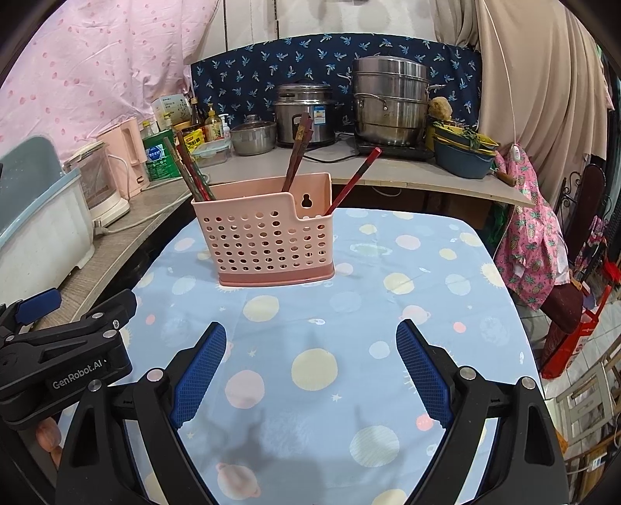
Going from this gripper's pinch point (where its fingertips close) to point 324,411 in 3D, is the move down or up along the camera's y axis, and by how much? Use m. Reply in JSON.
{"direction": "down", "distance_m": 0.119}

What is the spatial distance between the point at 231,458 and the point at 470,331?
1.074 feet

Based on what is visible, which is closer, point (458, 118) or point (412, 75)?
point (412, 75)

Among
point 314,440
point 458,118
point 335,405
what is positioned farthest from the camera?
point 458,118

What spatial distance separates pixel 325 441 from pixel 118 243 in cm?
50.3

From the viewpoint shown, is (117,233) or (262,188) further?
(117,233)

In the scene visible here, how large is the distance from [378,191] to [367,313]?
483mm

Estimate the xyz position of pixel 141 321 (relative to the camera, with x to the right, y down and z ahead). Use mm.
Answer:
(-278, 97, 310)

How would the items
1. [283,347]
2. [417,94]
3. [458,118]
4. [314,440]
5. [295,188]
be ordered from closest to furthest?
1. [314,440]
2. [283,347]
3. [295,188]
4. [417,94]
5. [458,118]

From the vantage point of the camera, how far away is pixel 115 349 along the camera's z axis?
74mm

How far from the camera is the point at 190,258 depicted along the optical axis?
42.8cm

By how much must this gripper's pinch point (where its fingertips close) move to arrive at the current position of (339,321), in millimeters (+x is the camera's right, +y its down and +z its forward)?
(34, 41, 175)

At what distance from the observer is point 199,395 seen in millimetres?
77

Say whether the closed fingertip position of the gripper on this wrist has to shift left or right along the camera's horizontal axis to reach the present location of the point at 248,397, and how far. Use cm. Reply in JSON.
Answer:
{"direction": "left", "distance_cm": 7.1}

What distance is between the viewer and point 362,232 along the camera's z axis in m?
0.457

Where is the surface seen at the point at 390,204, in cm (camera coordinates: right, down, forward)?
(25.3, -18.3, 73.3)

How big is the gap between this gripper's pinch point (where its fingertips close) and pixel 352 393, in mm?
151

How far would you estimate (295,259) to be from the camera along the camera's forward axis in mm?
340

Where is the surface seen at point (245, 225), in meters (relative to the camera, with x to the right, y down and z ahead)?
(-0.087, -0.046, 0.302)

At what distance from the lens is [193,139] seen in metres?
0.846

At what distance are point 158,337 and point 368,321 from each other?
0.301 meters

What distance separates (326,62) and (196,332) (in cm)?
113.5

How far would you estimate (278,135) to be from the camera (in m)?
0.863

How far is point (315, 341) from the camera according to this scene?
28.3 centimetres

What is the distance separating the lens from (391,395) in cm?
22.1

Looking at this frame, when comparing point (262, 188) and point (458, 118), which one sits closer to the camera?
point (262, 188)

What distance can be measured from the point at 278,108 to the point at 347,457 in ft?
3.270
